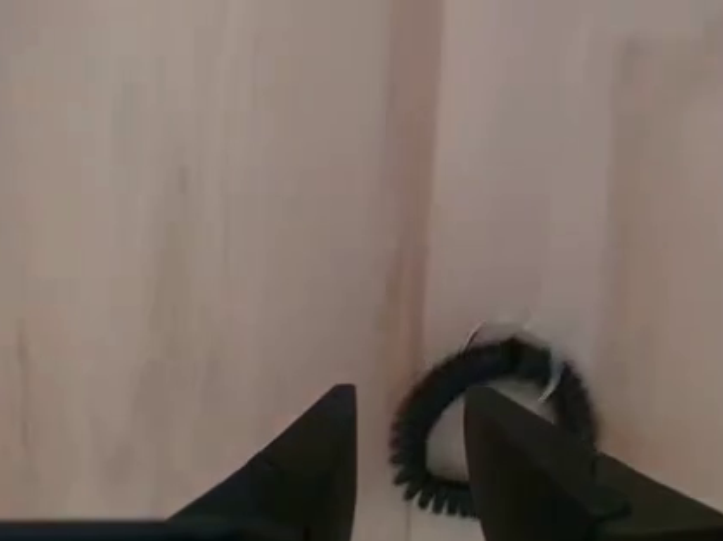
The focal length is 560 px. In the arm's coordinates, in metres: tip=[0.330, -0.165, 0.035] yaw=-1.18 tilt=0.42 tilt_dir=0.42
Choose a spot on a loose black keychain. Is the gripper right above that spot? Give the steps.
Loose black keychain: pixel (421, 419)
Going straight down, the gripper lands at: (402, 398)
Offset right in the picture ≈ 0.004 m
Offset up in the picture ≈ -0.005 m
Picture right, in the arm's axes = (cos(yaw), sin(yaw)) = (cos(-1.18), sin(-1.18)) = (0.381, -0.925)
Picture up, in the arm's axes = (-sin(yaw), cos(yaw)) = (0.925, 0.381)
Move = offset right × picture right + offset up × picture up = 0.004 × (0.381, -0.925) + (-0.005) × (0.925, 0.381) = (-0.003, -0.006) m
New position = tip + move = (0.330, -0.165) + (-0.003, -0.006) = (0.327, -0.171) m
Length of the move = √((-0.003)² + (-0.006)²) = 0.007 m
Lined up (within 0.02 m)? 0.007 < 0.02, so yes
